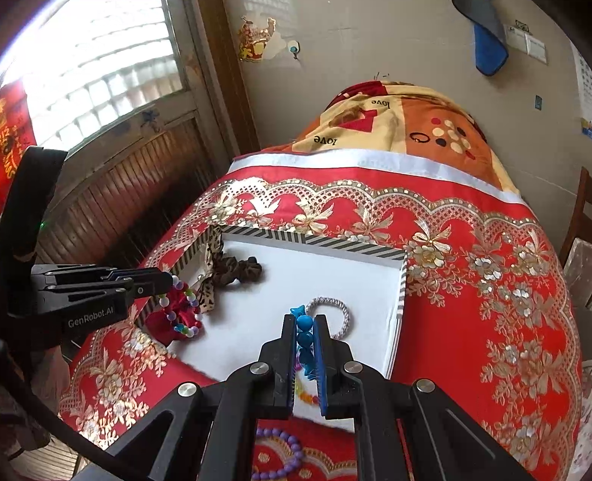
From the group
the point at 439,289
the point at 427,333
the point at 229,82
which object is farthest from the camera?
the point at 229,82

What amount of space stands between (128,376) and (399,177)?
22.53 inches

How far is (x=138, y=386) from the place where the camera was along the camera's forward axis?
8.72 inches

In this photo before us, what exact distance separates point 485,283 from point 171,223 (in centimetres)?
76.7

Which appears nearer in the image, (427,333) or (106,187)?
(427,333)

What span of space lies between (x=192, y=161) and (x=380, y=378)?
767 millimetres

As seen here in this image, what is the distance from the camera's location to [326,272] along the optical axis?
322 millimetres

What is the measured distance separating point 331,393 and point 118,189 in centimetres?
62.7

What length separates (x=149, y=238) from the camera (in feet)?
1.86

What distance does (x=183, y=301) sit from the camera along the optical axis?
30.3 cm

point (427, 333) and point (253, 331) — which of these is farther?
point (253, 331)

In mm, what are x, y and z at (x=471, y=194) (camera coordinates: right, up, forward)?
(329, 96, 344)

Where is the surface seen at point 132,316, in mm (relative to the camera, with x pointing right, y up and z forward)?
(-290, -125, 320)

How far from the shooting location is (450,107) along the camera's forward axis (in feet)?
1.53

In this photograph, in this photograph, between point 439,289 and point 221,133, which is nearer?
point 439,289

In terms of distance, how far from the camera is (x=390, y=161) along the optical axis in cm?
41.7

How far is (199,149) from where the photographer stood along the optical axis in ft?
2.24

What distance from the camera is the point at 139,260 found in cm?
53.9

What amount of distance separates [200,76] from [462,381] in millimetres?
963

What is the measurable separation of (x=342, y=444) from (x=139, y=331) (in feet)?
1.10

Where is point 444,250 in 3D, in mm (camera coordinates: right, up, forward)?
(236, -10, 316)

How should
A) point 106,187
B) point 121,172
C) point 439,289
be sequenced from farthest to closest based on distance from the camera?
point 121,172 > point 106,187 > point 439,289

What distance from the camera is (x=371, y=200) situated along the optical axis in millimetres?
397
